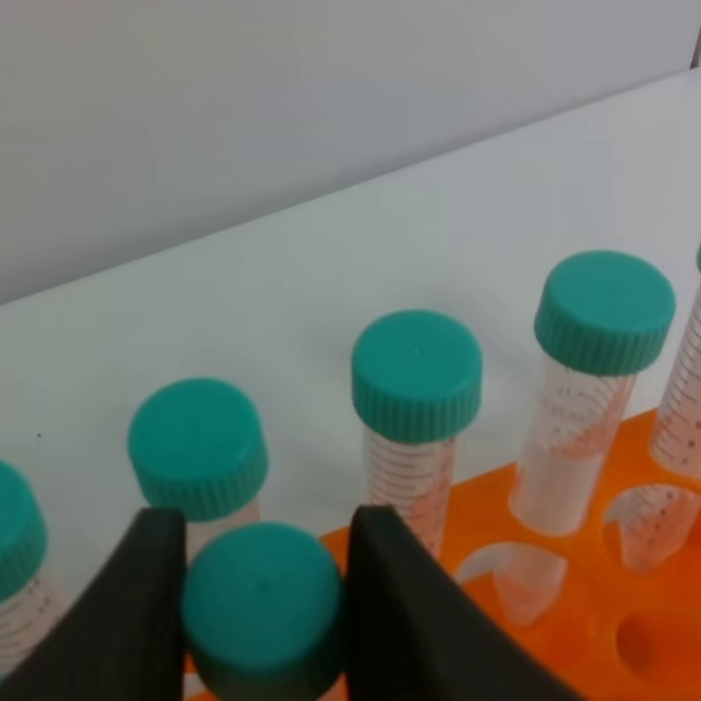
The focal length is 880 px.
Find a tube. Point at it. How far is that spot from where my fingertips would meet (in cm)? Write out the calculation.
Where the fingertips would meet: at (271, 570), depth: about 12.4 cm
Tube: at (262, 611), depth: about 10.4 cm
Ahead = object depth - fingertip depth = 10.4 - 12.4 = -2.0 cm
Right of the fingertips: about -0.2 cm
Down from the fingertips: about 0.0 cm
Distance = sqrt(ahead^2 + right^2 + down^2) = sqrt((-2.0)^2 + (-0.2)^2 + 0.0^2) = 2.0 cm
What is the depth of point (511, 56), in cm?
41.1
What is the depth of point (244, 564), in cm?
10.9
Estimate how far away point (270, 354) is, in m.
0.328
